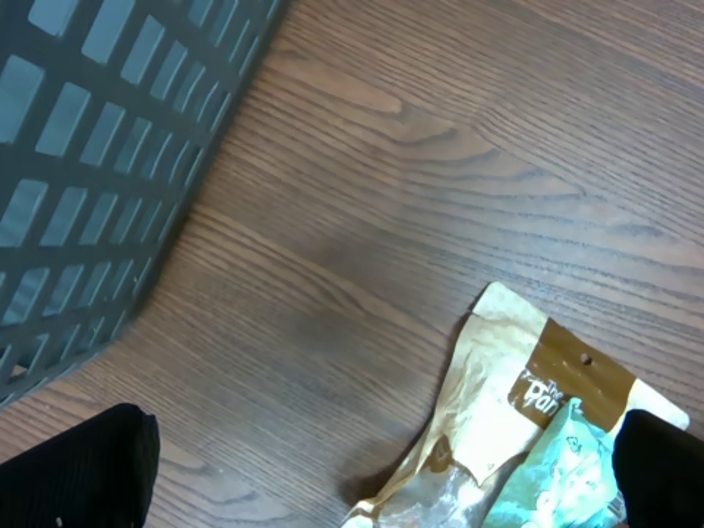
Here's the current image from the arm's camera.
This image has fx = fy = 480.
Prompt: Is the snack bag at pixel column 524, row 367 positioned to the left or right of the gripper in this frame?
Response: Hmm, right.

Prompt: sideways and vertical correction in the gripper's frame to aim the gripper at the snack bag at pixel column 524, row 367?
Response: You'd move 9.5 cm right and 12.3 cm down.

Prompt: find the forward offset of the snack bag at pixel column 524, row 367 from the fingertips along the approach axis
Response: Approx. 17.8 cm.

